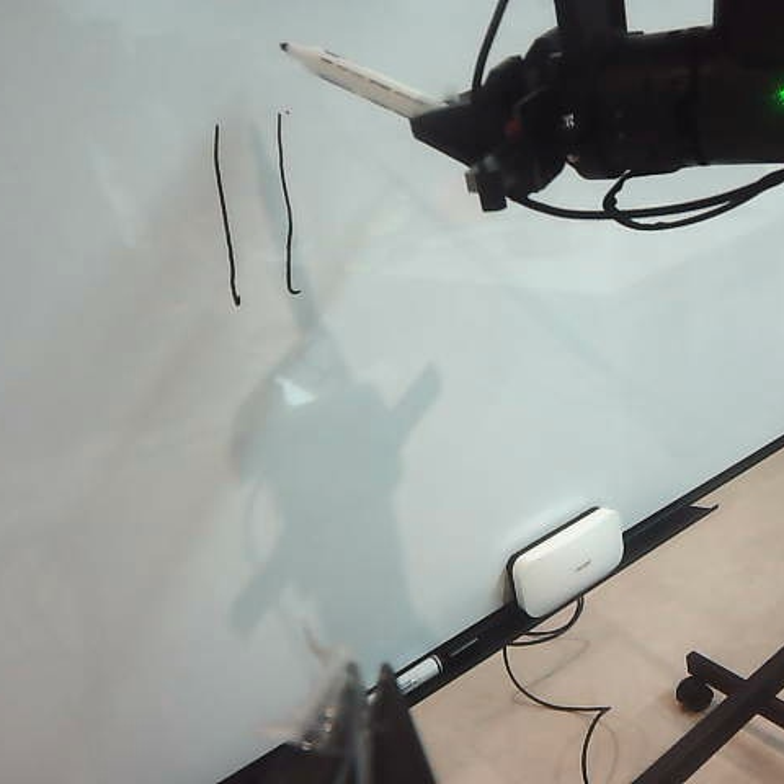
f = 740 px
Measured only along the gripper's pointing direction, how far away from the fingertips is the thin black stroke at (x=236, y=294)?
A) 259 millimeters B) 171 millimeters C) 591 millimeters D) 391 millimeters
D
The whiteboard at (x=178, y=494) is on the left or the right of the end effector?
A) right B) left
B
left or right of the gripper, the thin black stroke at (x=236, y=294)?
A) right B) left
B
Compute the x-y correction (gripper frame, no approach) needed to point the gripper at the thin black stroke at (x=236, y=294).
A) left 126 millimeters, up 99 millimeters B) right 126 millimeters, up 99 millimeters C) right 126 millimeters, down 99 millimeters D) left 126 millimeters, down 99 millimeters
D
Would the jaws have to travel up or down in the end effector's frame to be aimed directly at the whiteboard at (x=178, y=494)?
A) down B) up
A
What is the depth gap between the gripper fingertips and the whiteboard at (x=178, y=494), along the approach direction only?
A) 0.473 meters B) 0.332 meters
B
